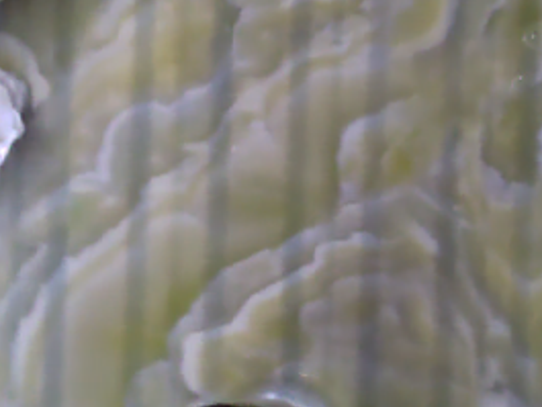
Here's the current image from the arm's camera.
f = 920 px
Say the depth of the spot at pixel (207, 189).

0.482 m

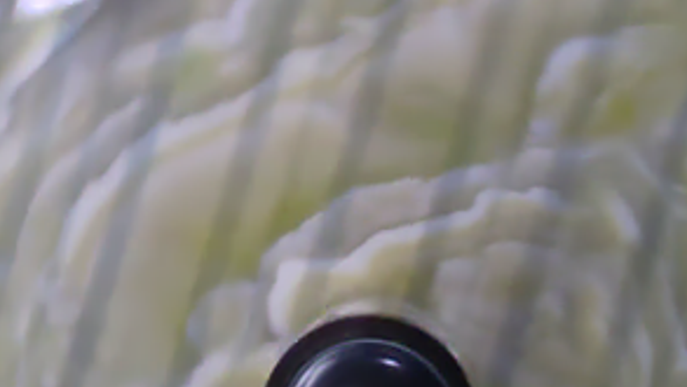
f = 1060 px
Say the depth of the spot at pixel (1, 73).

0.420 m

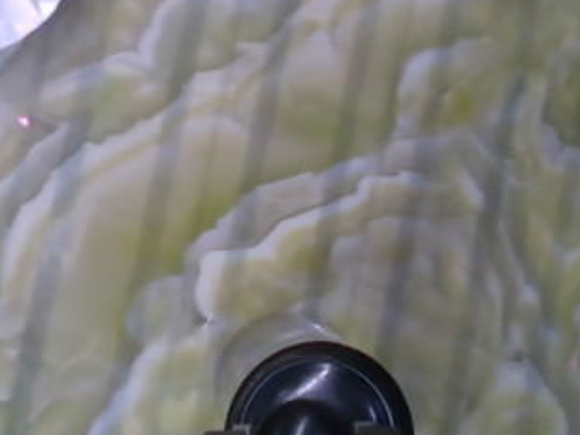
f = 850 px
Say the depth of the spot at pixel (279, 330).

0.398 m

